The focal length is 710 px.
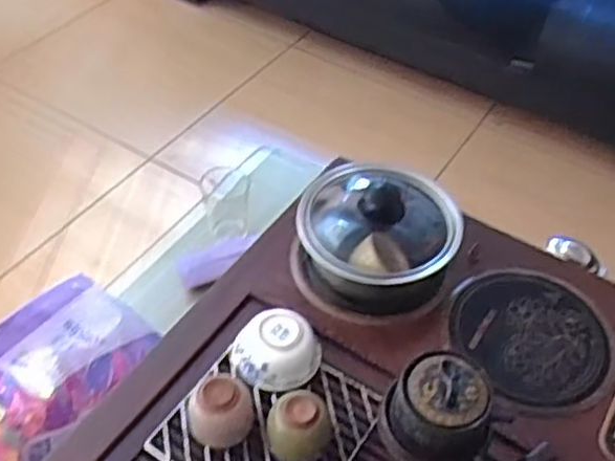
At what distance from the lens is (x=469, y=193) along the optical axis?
1.844 meters

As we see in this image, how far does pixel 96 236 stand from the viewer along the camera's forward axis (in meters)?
1.534

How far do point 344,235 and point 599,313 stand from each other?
0.321m

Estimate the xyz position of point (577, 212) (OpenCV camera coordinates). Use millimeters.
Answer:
(627, -43, 1644)

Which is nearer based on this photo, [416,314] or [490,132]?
[416,314]

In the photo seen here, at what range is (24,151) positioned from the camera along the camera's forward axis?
1584 mm

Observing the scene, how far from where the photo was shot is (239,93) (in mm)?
1881

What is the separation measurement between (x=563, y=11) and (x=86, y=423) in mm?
1361

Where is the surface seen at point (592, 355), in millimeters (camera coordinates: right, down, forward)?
(325, 143, 809)

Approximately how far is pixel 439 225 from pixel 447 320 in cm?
11.4

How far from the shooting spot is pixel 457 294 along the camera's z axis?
87.3 cm

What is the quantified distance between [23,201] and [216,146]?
1.399 feet

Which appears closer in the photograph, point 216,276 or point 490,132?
point 216,276

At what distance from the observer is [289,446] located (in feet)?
2.277

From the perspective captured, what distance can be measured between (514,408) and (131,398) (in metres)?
0.410

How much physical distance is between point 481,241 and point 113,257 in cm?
87.0

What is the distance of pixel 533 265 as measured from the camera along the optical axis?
89.1cm

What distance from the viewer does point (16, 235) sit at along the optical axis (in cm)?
148.8

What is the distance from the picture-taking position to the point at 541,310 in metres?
0.848

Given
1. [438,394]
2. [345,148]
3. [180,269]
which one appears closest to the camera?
[438,394]

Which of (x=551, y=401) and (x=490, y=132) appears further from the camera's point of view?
(x=490, y=132)

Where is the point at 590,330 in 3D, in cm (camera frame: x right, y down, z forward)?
(33.2, 11.7, 83.1)

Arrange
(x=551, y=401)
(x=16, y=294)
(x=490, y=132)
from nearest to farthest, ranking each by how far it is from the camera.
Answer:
(x=551, y=401) → (x=16, y=294) → (x=490, y=132)
